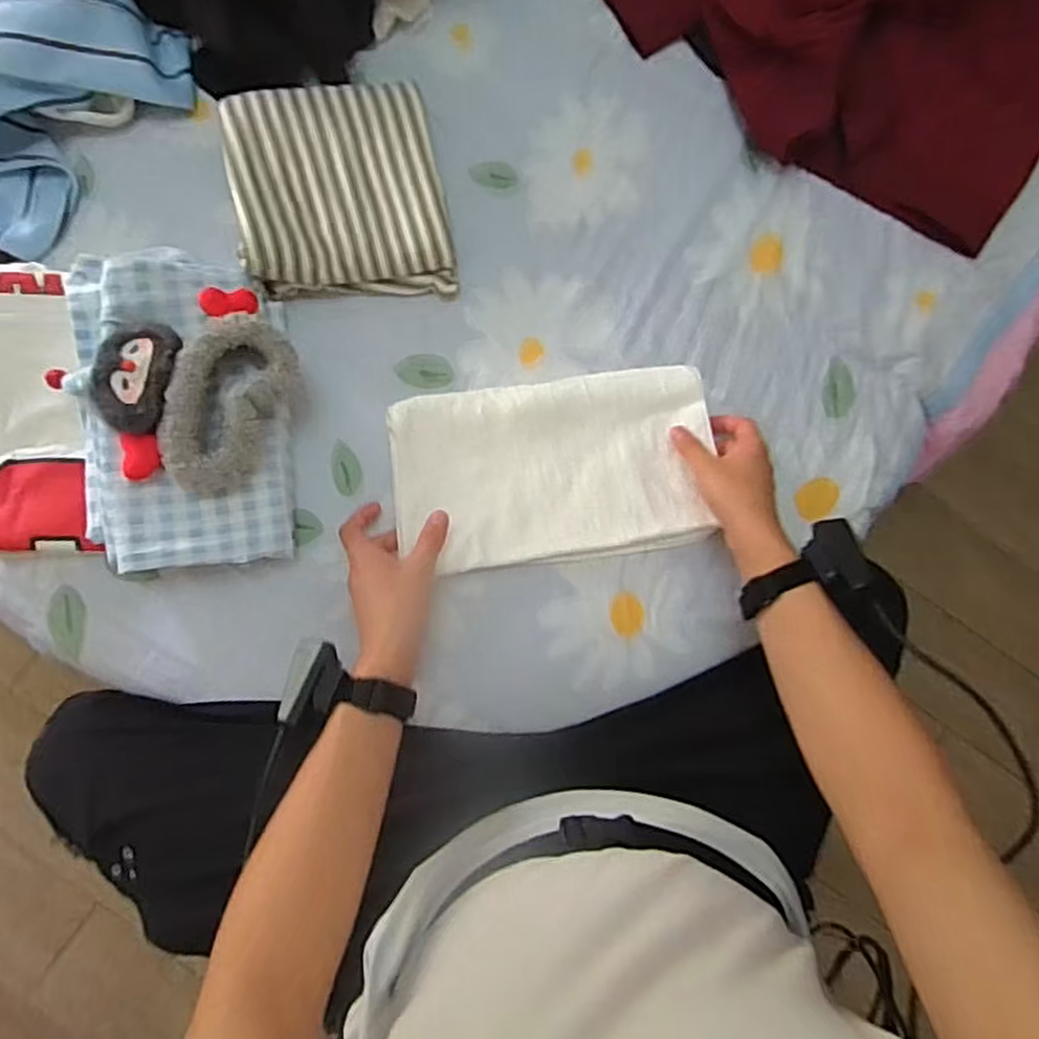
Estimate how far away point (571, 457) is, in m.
0.67
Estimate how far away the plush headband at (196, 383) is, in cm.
59.5
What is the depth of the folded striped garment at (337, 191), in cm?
68.4
